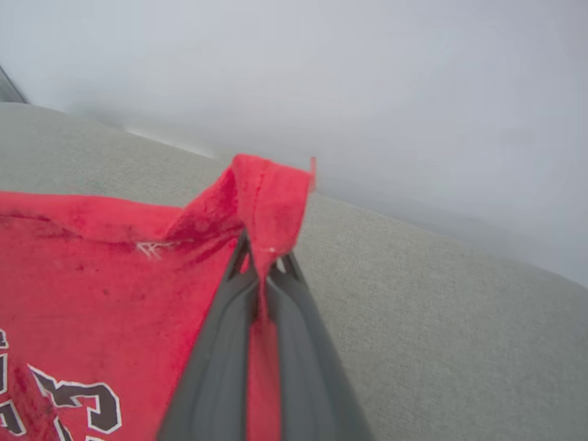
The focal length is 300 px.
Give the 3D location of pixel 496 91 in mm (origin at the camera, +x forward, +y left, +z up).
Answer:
(409, -262, 168)

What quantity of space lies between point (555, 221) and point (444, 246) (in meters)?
0.262

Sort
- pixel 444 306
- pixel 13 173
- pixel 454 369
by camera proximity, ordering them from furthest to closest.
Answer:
pixel 13 173 → pixel 444 306 → pixel 454 369

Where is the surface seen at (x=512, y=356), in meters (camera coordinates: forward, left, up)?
(0.317, -0.218, -0.136)

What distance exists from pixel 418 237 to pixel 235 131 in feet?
1.283

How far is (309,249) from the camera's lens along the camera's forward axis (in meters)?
0.363

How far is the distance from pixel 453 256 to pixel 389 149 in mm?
209

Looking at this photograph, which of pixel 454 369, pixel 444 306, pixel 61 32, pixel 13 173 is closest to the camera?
pixel 454 369

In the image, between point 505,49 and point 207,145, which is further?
point 207,145

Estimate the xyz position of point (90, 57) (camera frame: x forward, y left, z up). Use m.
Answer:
(0.572, 0.430, 0.348)

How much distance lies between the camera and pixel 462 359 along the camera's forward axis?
0.305 metres

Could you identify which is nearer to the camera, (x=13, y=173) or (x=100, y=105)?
(x=13, y=173)

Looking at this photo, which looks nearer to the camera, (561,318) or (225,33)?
(561,318)

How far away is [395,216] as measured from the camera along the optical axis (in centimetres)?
61.9

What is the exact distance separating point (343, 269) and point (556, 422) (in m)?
0.234

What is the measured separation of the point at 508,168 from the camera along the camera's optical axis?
47.9 cm

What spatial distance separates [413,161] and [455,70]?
0.151 m

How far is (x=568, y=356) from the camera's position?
0.328 m

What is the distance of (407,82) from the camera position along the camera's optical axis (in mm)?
432

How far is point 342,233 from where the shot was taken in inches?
15.35

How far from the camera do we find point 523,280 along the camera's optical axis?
1.269ft

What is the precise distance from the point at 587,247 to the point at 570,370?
0.324 metres

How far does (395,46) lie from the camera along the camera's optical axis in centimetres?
40.3
